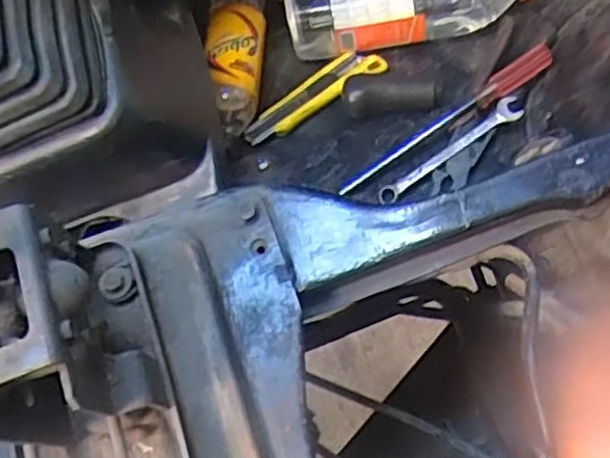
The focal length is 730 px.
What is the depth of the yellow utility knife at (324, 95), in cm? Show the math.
Edges: (244, 138), (379, 54)
Real size parallel to the image plane: about 15.6 cm
Size in pixels = sqrt((379 - 244)^2 + (138 - 54)^2) = 159 px
Distance from the camera = focal length * real size / size in pixels = 730 * 15.6 / 159 = 71.6 cm
